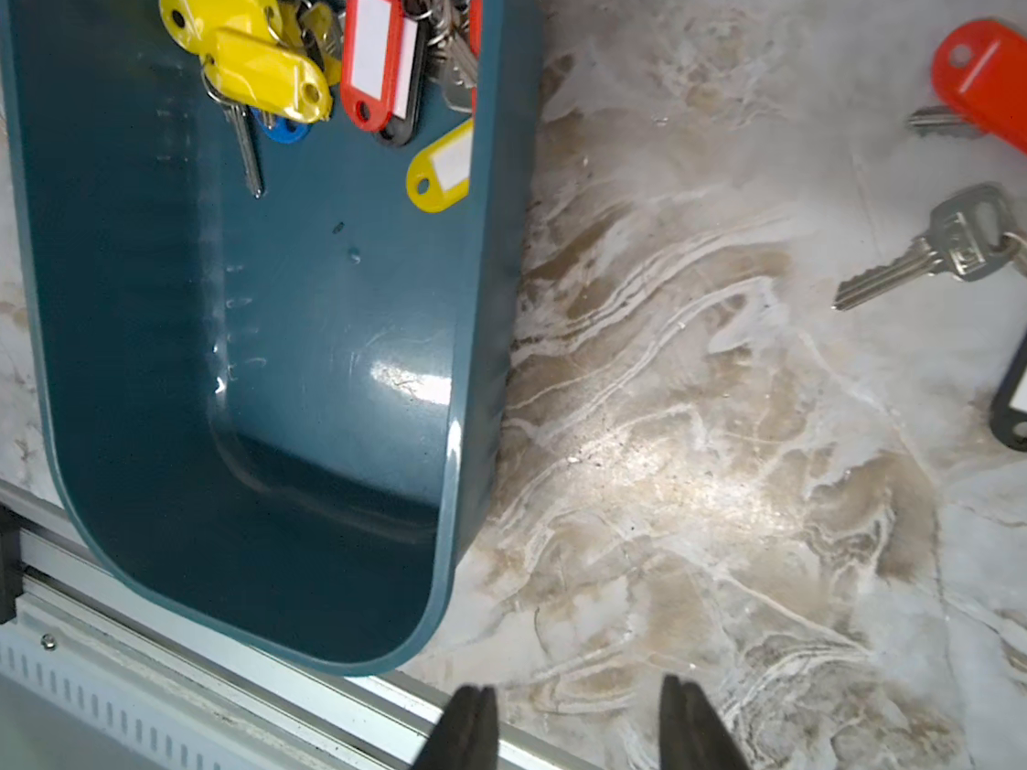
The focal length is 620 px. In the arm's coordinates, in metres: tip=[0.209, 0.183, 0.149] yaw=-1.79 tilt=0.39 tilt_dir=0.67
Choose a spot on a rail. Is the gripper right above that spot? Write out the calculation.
Rail: at (246, 732)
Spot straight below the gripper: (700, 432)
Gap right in the image ~ -0.231 m
Gap up in the image ~ -0.182 m
Image right, in the arm's axes = (cos(yaw), sin(yaw)) = (cos(-1.79), sin(-1.79)) = (-0.217, -0.976)
Image up, in the arm's axes = (-sin(yaw), cos(yaw)) = (0.976, -0.217)
Move = gap right * image right + gap up * image up = -0.231 * (-0.217, -0.976) + (-0.182) * (0.976, -0.217) = (-0.128, 0.265) m
Target = tip + move = (0.209, 0.183) + (-0.128, 0.265) = (0.081, 0.448) m
Distance to move = sqrt((-0.128)**2 + 0.265**2) = 0.294 m
Lined up (within 0.02 m)? 0.294 >= 0.02, so no
